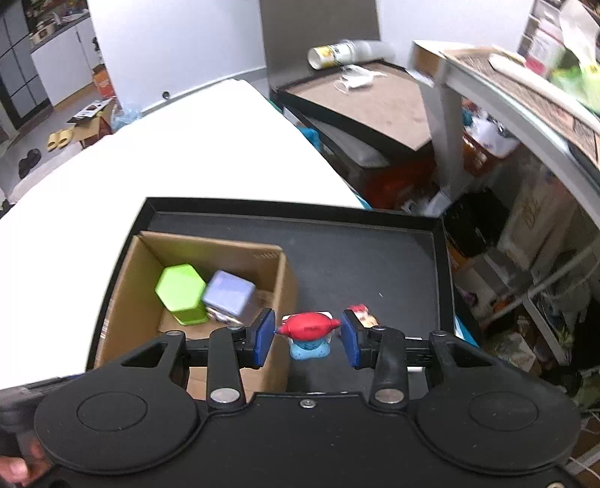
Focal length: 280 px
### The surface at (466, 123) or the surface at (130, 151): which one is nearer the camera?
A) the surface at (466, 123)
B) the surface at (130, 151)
A) the surface at (466, 123)

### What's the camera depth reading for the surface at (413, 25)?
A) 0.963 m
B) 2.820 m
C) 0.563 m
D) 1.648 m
C) 0.563 m

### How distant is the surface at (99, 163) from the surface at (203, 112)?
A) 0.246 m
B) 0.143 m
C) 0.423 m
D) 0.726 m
A) 0.246 m

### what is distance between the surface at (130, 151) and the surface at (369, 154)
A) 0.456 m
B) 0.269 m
A) 0.456 m

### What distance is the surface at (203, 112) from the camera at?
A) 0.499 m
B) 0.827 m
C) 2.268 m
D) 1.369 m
A) 0.499 m

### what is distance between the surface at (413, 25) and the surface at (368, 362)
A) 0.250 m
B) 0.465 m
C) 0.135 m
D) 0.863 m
D) 0.863 m

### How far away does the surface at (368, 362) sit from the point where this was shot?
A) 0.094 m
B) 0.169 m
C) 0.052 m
A) 0.094 m

